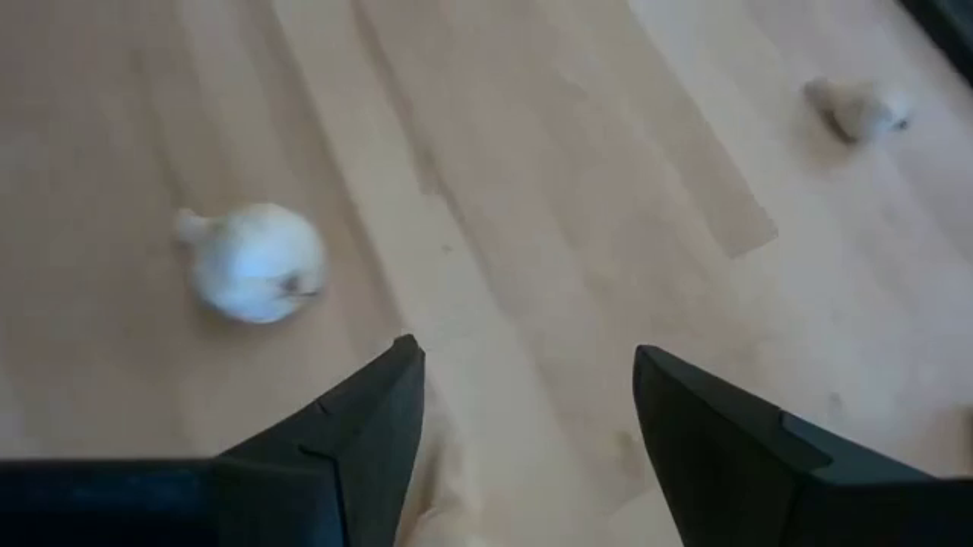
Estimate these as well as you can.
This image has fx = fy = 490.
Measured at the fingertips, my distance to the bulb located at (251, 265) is 11.6 centimeters.
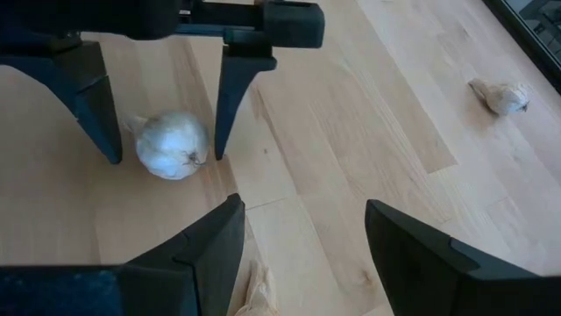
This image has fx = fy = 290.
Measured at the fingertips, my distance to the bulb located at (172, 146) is 10.3 centimeters.
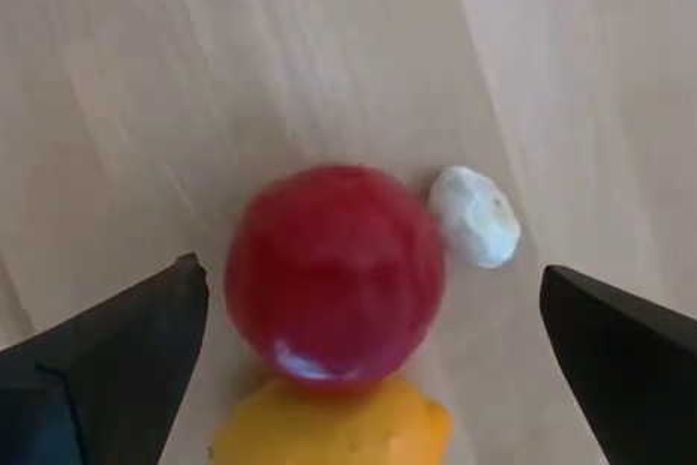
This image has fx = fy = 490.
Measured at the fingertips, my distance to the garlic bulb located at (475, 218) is 5.6 centimeters.
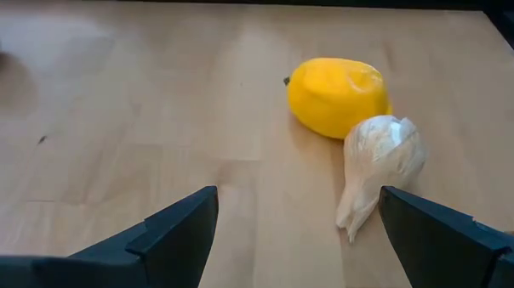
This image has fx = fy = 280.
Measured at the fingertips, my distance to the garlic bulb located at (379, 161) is 5.7 centimeters.
